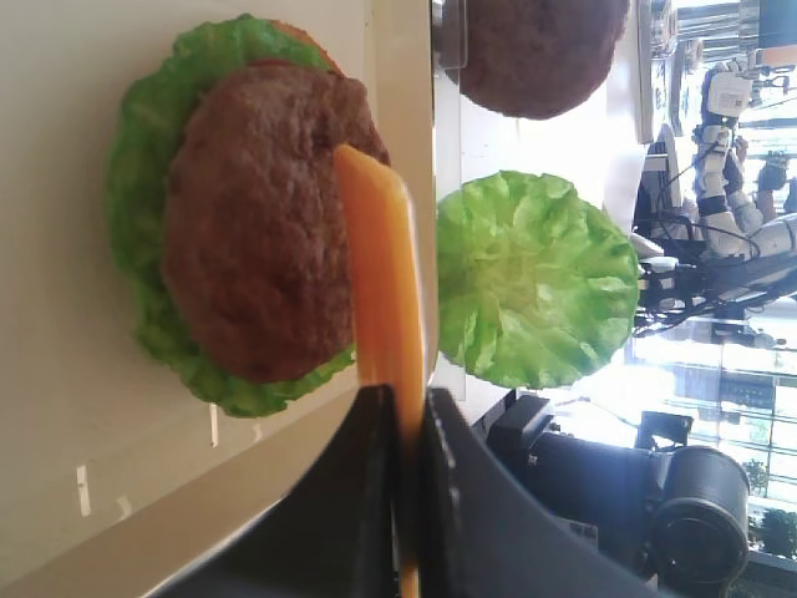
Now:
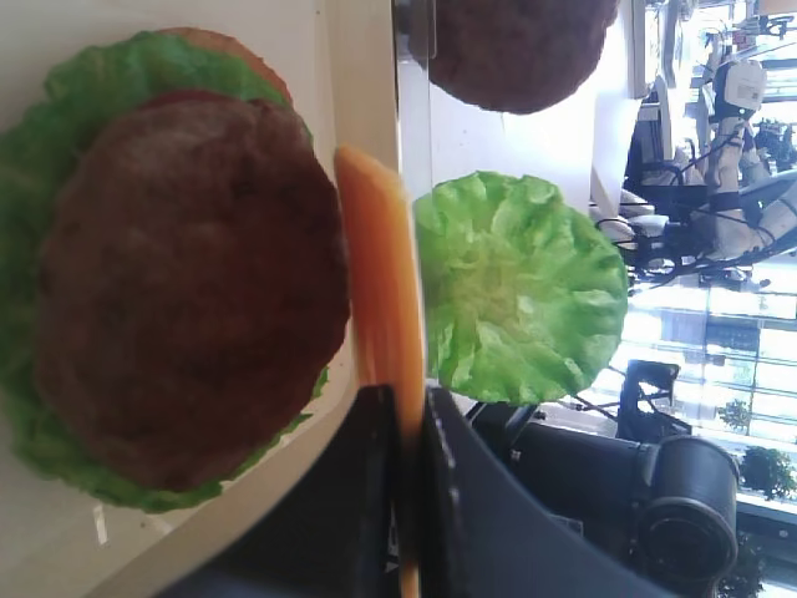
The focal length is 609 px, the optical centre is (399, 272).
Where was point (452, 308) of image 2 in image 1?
[476, 297]
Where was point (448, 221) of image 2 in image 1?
[474, 216]
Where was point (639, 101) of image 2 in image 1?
[646, 147]
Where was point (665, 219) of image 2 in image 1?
[675, 261]
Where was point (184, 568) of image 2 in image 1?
[247, 484]
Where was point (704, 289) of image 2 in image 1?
[717, 345]
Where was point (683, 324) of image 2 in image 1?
[696, 379]
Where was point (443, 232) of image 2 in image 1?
[469, 226]
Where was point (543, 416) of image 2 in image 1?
[558, 428]
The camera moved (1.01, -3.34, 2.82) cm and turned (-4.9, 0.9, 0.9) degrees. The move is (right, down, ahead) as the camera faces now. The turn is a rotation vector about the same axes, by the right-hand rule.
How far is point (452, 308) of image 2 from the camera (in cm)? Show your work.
In image 1: (476, 297)
Lens distortion: small
Without the rotation = (476, 297) rotated by (4.9, -0.9, -0.9) degrees = (466, 244)
Shift in y = 244 - 308 = -64 px
Pixels from centre = 244 - 272 = -28 px
Depth = (focal length × move down - pixels from centre × move ahead) / shift = (609 × (-3.34) - (-28) × 2.82) / (-64) = (-2034.06 - (-78.96)) / (-64) = -1955.1 / (-64) = 30.5 cm
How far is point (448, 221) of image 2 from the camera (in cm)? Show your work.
In image 1: (474, 216)
Lens distortion: small
Without the rotation = (474, 216) rotated by (4.9, -0.9, -0.9) degrees = (464, 162)
Shift in y = 162 - 221 = -59 px
Pixels from centre = 162 - 272 = -110 px
Depth = (focal length × move down - pixels from centre × move ahead) / shift = (609 × (-3.34) - (-110) × 2.82) / (-59) = (-2034.06 - (-310.2)) / (-59) = -1723.86 / (-59) = 29.2 cm
